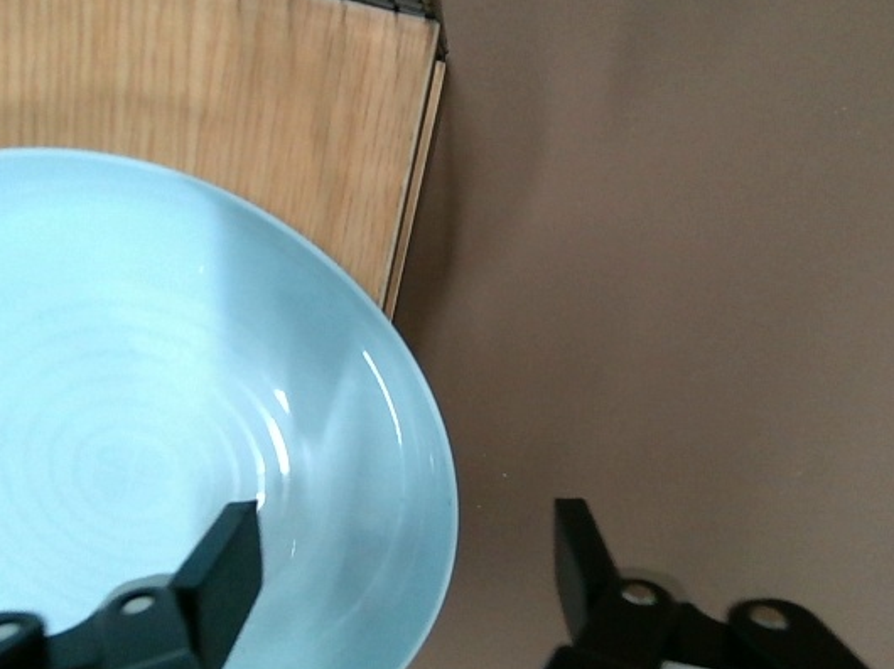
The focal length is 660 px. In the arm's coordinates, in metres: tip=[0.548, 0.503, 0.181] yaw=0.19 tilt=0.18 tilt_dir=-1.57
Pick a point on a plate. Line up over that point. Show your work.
Plate: at (135, 354)
Spot straight below the gripper: (437, 296)
Offset right in the picture ≈ -0.096 m
Offset up in the picture ≈ 0.019 m, ignoring height (the point only appears below the landing spot because of the viewpoint)
Picture right, in the arm's axes = (cos(yaw), sin(yaw)) = (cos(0.19), sin(0.19)) = (0.982, 0.189)
Picture up, in the arm's axes = (-sin(yaw), cos(yaw)) = (-0.189, 0.982)
Move = offset right × picture right + offset up × picture up = -0.096 × (0.982, 0.189) + 0.019 × (-0.189, 0.982) = (-0.098, 0.001) m
New position = tip + move = (0.548, 0.503) + (-0.098, 0.001) = (0.450, 0.504) m
Length of the move = √((-0.098)² + 0.001²) = 0.098 m
Already lined up (within 0.02 m)? 0.098 ≥ 0.02, so no
